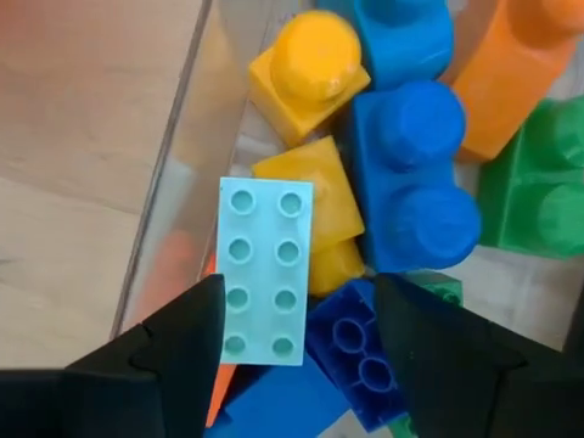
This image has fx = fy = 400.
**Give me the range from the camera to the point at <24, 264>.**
about 16.7 cm

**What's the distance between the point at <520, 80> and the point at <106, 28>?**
about 16.9 cm

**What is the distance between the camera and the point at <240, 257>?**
about 13.1 cm

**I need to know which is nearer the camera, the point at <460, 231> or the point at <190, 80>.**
the point at <460, 231>

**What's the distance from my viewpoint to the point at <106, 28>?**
about 16.7 cm

